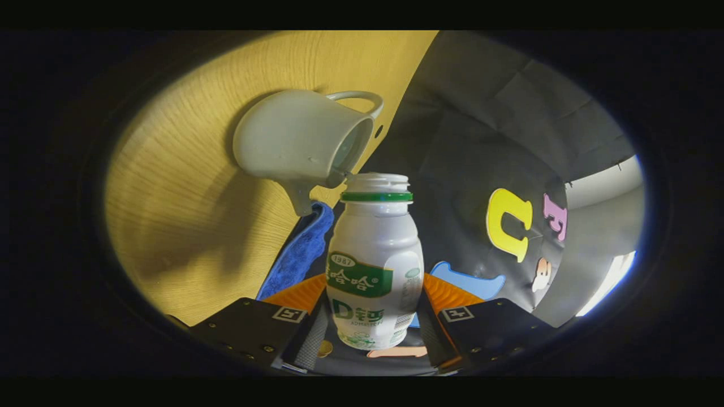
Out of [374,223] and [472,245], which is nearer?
[374,223]

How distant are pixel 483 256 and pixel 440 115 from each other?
2.030 ft

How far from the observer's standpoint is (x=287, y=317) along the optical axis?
0.064 meters

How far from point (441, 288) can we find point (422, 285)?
0.055 ft

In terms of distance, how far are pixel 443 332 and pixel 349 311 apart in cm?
6.1

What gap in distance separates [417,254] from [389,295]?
31 millimetres

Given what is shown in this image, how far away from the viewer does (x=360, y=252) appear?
8.3 centimetres

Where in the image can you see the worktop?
(186, 226)

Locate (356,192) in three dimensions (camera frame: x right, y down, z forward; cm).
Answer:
(-0.3, -1.4, 8.8)

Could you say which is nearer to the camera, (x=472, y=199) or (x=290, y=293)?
(x=290, y=293)

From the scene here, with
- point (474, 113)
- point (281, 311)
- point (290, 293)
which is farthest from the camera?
point (474, 113)

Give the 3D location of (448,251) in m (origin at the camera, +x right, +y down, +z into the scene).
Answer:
(0.277, 0.125, 0.492)

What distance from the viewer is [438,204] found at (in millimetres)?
565

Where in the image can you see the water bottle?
(373, 255)

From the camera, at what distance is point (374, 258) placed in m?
0.082

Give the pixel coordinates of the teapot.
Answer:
[294, 141]

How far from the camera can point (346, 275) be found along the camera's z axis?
8.7 centimetres

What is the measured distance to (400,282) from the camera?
0.087 m

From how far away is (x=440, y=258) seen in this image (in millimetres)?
485

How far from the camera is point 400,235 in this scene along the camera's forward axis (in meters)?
0.086
